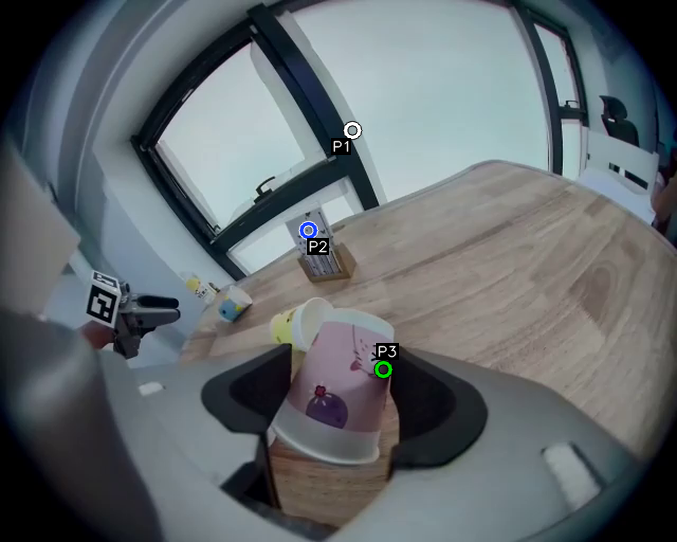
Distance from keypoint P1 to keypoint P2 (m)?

0.590 metres

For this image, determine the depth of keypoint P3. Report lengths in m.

0.081 metres

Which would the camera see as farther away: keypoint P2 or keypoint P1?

keypoint P1

